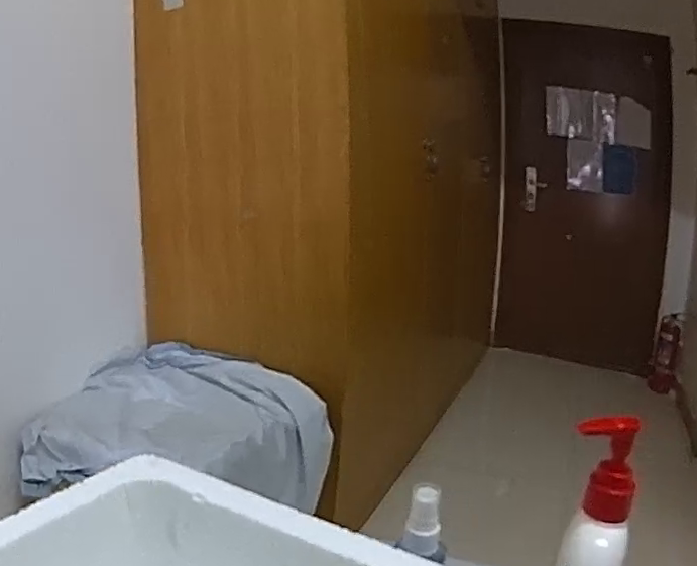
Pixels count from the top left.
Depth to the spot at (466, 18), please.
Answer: Roughly 2563 millimetres
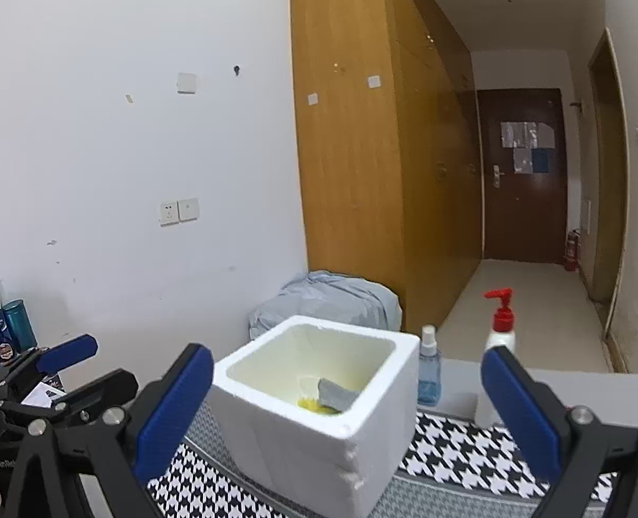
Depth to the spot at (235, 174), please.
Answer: Roughly 1375 millimetres
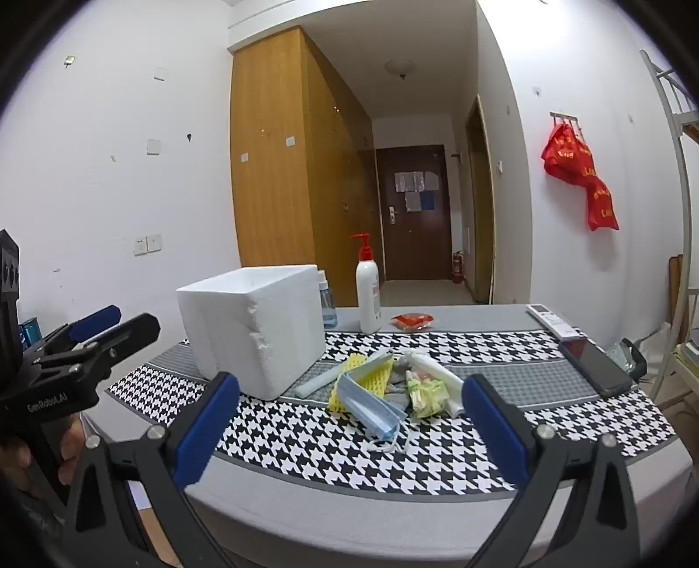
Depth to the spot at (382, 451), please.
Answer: Roughly 246 millimetres
